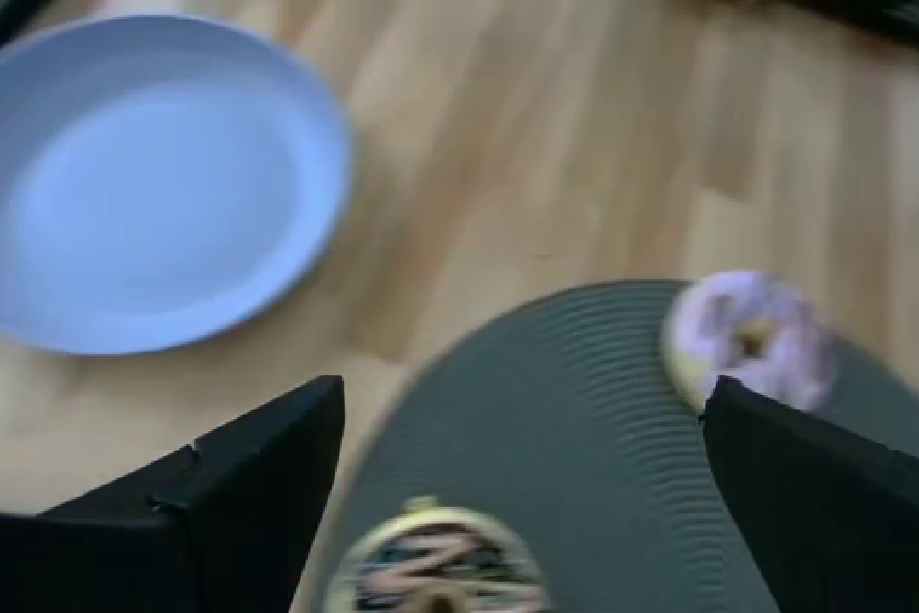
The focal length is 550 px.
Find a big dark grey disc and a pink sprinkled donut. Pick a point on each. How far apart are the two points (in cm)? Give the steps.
Big dark grey disc: pixel (540, 431), depth ≈ 27.2 cm
Pink sprinkled donut: pixel (744, 332), depth ≈ 27.5 cm
Difference in the image plane ≈ 11.4 cm
Depth difference = 27.5 - 27.2 = 0.3 cm
Total distance = √(difference in the image plane² + depth difference²) = √(11.4² + 0.3²) = 11.4 cm
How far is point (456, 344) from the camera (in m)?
0.285
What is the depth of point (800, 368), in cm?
27.2
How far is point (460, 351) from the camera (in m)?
0.282
